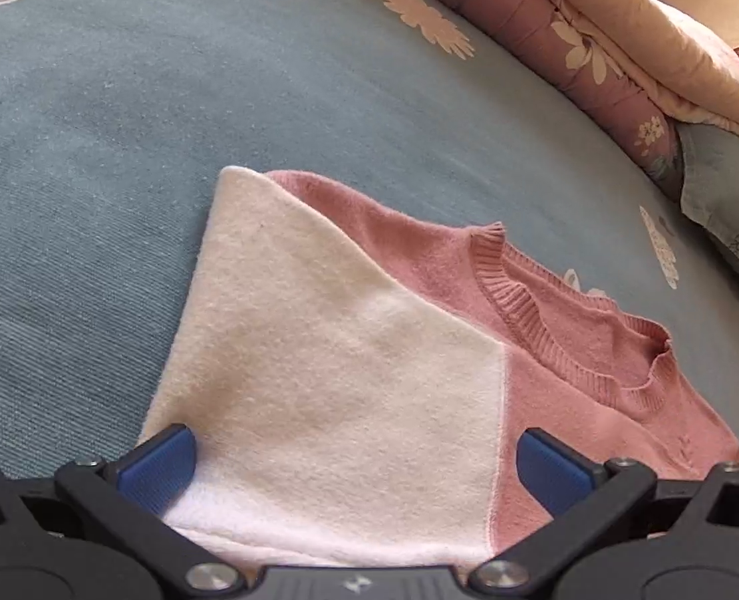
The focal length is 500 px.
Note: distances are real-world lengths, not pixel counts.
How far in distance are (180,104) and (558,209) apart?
12.37 inches

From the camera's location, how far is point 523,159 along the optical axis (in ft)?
1.359

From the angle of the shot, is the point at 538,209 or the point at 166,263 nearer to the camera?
the point at 166,263

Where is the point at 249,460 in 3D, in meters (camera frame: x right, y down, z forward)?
(-0.037, 0.049, 0.144)

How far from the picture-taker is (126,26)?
0.225 metres

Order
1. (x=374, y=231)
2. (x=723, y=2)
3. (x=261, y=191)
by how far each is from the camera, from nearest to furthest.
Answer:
(x=261, y=191)
(x=374, y=231)
(x=723, y=2)

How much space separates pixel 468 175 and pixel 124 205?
241 millimetres

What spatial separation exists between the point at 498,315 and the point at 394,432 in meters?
0.110

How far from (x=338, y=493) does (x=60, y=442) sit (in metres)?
0.091

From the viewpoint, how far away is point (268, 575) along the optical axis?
60 millimetres

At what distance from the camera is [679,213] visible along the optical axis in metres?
0.741

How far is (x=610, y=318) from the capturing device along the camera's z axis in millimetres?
328

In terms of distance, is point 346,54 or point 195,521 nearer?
point 195,521

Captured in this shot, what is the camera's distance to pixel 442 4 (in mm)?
580

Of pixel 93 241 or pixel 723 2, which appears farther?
pixel 723 2

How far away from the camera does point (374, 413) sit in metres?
0.185

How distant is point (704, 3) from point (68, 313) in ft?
7.741

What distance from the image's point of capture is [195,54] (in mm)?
243

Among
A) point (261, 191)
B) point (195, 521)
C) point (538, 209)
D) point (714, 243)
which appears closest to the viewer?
point (195, 521)

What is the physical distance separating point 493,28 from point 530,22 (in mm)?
55

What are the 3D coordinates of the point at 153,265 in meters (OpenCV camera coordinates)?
(-0.078, -0.013, 0.169)

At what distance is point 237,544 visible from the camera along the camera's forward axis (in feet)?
0.403

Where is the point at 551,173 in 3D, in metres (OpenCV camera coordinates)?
(0.173, -0.120, 0.438)
